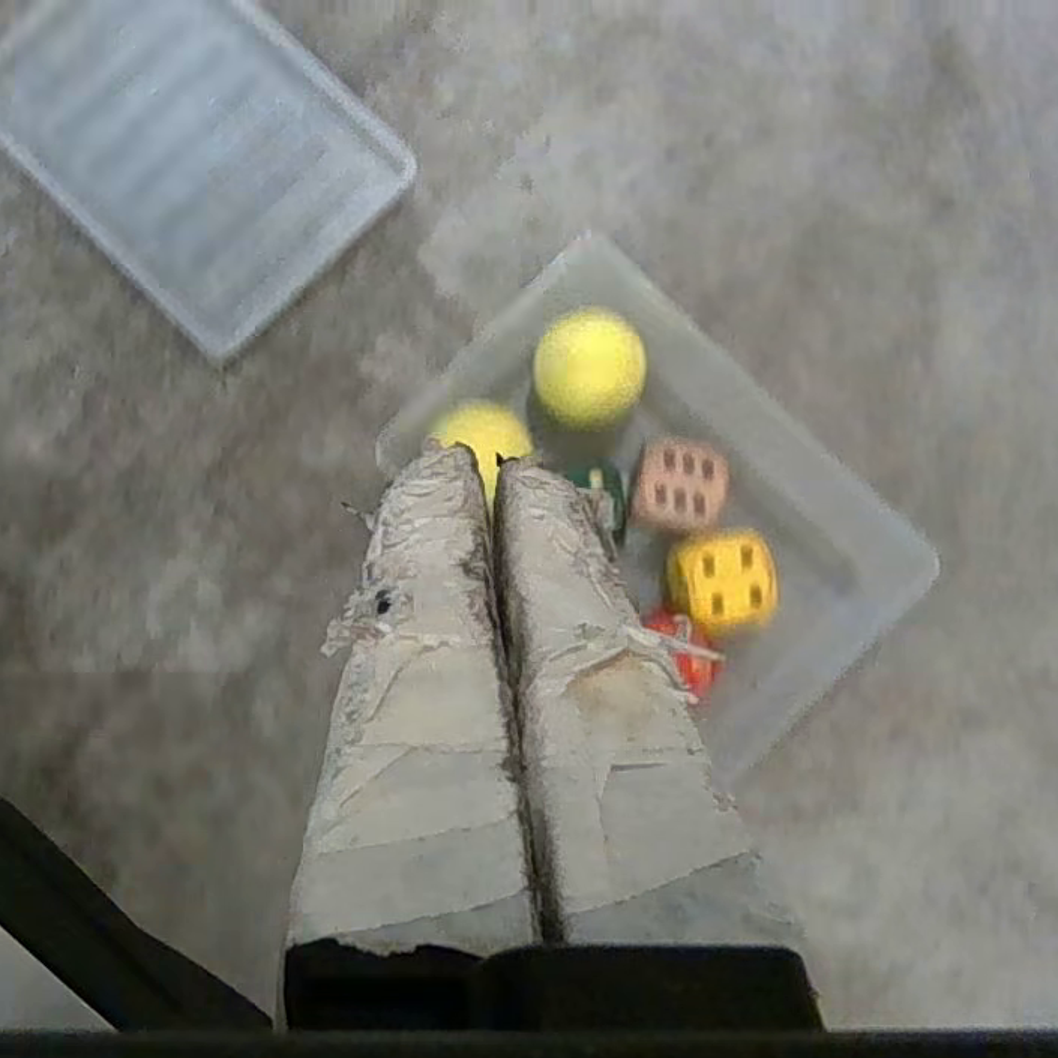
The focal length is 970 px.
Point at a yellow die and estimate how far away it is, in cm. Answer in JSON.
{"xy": [722, 583], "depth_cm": 53.2}
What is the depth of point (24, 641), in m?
0.608
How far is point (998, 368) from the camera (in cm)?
58.9
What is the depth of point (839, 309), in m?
0.598
